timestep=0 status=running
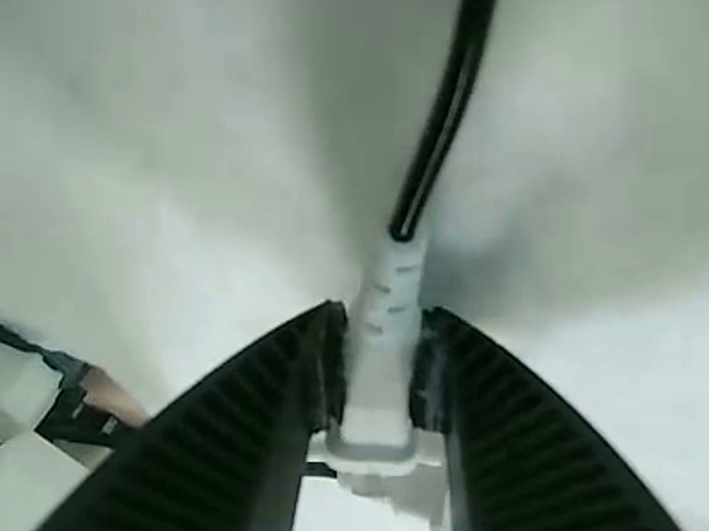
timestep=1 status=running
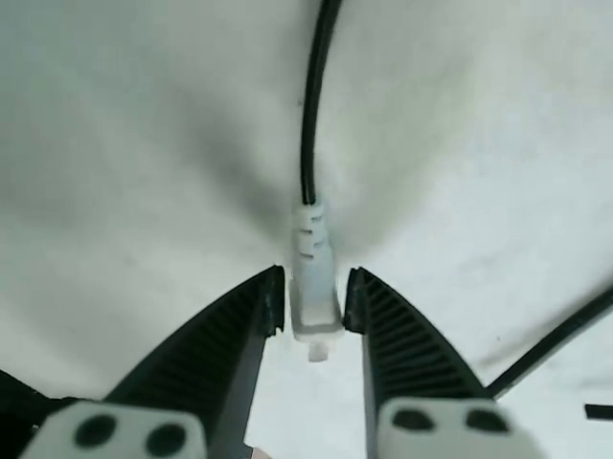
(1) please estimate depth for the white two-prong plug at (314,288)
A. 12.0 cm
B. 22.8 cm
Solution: A
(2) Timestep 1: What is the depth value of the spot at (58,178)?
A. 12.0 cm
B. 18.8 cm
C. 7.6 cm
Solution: A
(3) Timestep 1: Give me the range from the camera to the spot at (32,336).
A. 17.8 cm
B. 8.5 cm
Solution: A
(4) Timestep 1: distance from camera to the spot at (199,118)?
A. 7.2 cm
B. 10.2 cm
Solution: B
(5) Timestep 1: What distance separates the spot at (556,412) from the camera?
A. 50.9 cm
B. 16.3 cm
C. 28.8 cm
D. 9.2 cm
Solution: B
